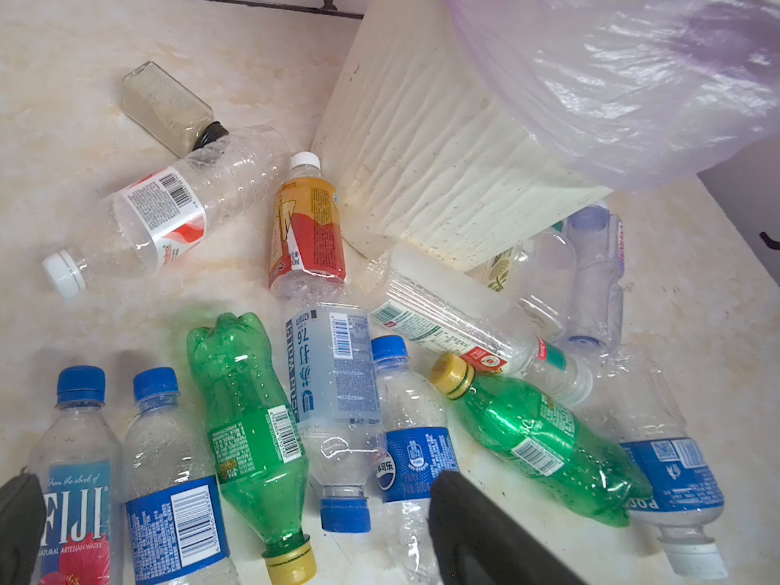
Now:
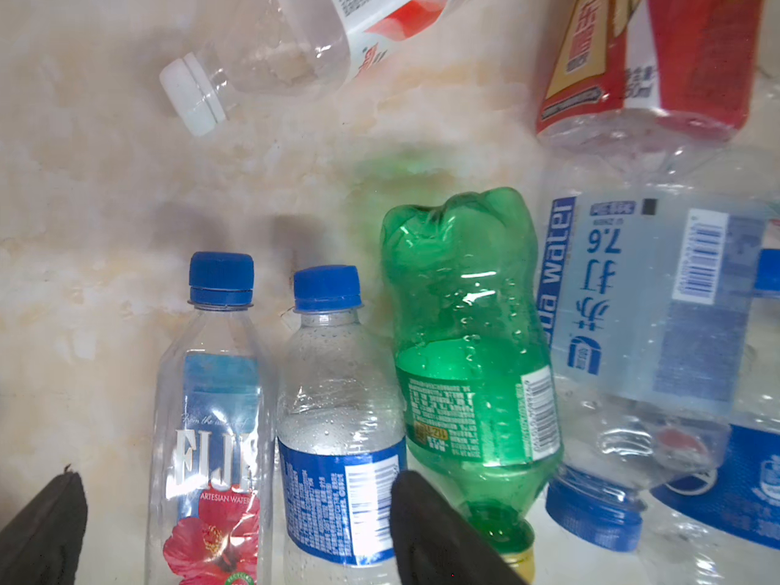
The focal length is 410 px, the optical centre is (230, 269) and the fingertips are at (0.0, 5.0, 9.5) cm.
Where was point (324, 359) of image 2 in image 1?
[154, 428]
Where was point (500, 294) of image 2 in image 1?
[251, 367]
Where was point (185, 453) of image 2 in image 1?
[50, 513]
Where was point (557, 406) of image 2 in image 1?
[297, 431]
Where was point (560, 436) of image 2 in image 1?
[302, 451]
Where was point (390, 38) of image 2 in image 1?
[178, 242]
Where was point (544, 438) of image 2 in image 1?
[288, 448]
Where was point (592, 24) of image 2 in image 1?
[276, 236]
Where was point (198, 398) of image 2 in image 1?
[61, 467]
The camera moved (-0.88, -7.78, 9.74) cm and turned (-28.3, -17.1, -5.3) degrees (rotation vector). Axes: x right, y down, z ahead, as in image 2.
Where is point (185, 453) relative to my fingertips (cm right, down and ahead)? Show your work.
In image 1: (50, 513)
Lens distortion: small
With the camera's turn undone = (50, 513) rotated by (28.3, 17.1, 5.3) degrees = (189, 269)
Shift in y = 269 - 453 = -184 px
Pixels from centre = 269 - 269 = 0 px
Depth = (focal length * move down - pixels from centre * move ahead) / shift = (410 * (-7.78) - 0 * 9.74) / (-184) = (-3189.8 - 0) / (-184) = -3189.8 / (-184) = 17.3 cm
Right of the camera ~ -1.9 cm
Down from the camera ~ 7.3 cm
From the fingertips = (right, down, depth) - fingertips = (-1.9, 7.3, 17.3) - (0.0, 5.0, 9.5) = (-1.9, 2.3, 7.8) cm
Between the fingers? no
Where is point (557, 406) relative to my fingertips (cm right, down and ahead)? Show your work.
In image 1: (297, 431)
Lens distortion: small
With the camera's turn undone = (297, 431) rotated by (28.3, 17.1, 5.3) degrees = (419, 236)
Shift in y = 236 - 406 = -170 px
Pixels from centre = 236 - 269 = -33 px
Depth = (focal length * move down - pixels from centre * move ahead) / shift = (410 * (-7.78) - (-33) * 9.74) / (-170) = (-3189.8 - (-321.42)) / (-170) = -2868.38 / (-170) = 16.9 cm
Right of the camera ~ 13.5 cm
Down from the camera ~ 5.3 cm
From the fingertips = (right, down, depth) - fingertips = (13.5, 5.3, 16.9) - (0.0, 5.0, 9.5) = (13.5, 0.3, 7.4) cm
Between the fingers? no
